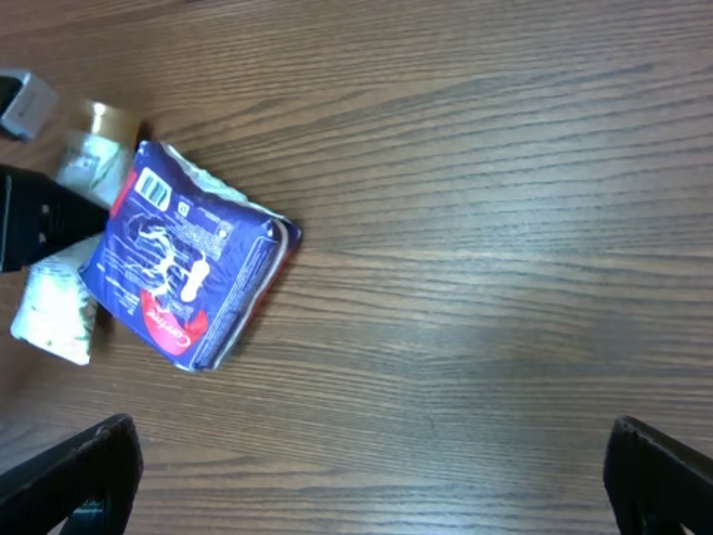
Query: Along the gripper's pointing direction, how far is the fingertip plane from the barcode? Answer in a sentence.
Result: For the fingertips to be even with the barcode, the arm must advance 26.0 cm.
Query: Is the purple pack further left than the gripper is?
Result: Yes.
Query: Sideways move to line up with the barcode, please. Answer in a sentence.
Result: I need to move sideways to line up with the barcode, and the move is 15.5 cm to the left.
